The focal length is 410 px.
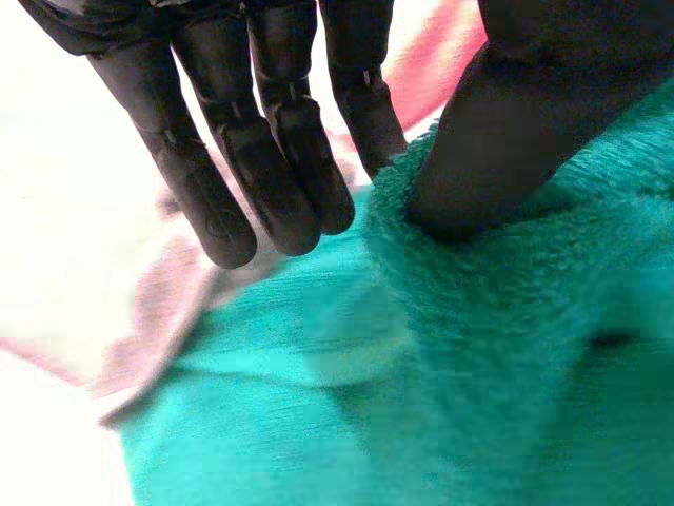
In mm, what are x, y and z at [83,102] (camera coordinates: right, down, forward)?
(-290, -175, 467)

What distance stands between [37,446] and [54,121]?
0.346m

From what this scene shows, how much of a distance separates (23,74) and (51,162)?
94 millimetres

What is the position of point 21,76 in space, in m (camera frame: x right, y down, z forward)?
(-0.340, -0.194, 0.440)

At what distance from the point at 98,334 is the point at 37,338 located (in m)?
0.066

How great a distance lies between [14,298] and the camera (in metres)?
0.484

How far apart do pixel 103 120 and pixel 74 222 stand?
0.126 metres

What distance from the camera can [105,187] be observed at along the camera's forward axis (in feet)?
1.622

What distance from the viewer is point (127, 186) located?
50.4cm

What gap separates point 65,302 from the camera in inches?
19.90

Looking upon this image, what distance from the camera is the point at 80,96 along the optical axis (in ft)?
1.525

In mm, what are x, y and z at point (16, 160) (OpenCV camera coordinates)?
(-358, -106, 455)

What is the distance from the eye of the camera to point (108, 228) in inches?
19.91

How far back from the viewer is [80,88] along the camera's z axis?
46.3 cm

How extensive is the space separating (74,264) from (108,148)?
0.147 metres

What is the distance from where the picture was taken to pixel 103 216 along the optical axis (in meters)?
0.501

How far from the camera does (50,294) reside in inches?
19.57

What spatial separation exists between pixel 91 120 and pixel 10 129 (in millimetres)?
79
